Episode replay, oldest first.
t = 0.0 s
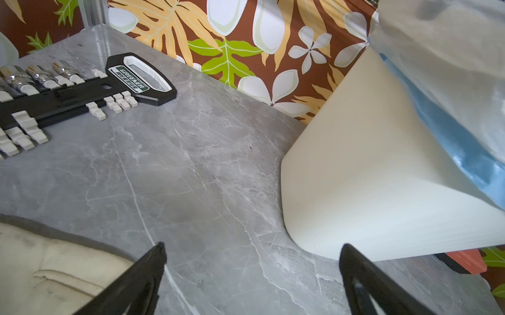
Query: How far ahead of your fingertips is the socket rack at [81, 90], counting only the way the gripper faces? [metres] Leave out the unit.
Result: 0.226
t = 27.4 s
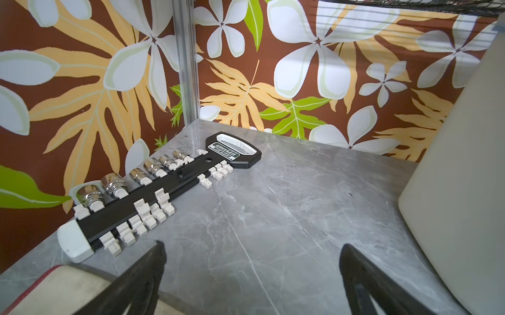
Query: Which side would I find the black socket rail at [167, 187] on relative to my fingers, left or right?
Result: left
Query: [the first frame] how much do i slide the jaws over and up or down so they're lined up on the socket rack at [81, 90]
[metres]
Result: 0.263 left, 0.050 up
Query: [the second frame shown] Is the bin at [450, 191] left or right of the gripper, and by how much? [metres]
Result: 0.238 right
